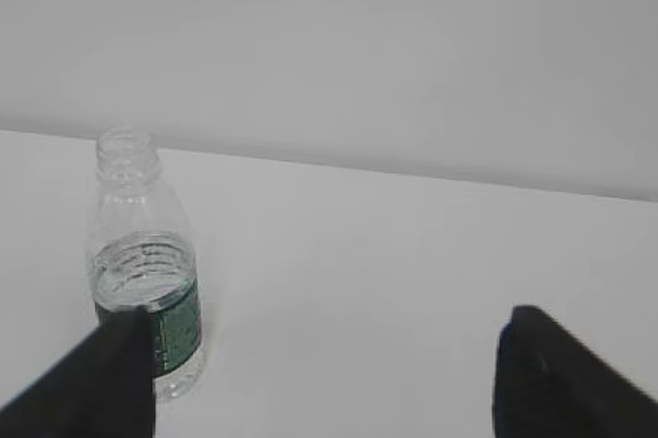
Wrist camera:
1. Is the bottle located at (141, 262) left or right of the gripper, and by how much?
Estimate: 0.093 m to the left.
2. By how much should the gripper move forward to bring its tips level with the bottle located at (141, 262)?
Approx. 0.251 m.
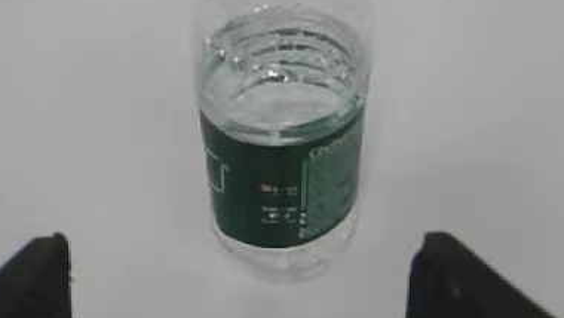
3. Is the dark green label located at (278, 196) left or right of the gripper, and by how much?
Estimate: 0.018 m to the right.
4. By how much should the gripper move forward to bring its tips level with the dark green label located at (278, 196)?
Approx. 0.117 m.
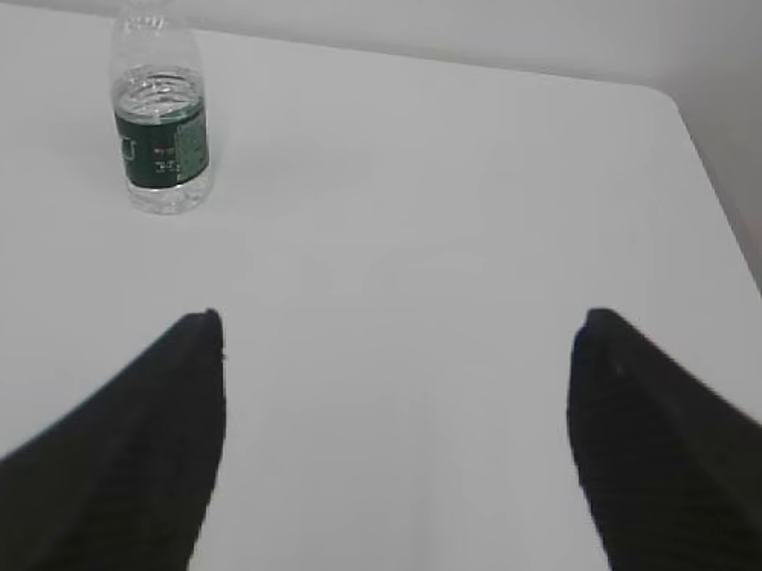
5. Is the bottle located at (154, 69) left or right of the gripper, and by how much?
Estimate: 0.144 m to the left.
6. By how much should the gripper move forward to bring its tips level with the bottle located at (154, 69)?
Approx. 0.369 m.
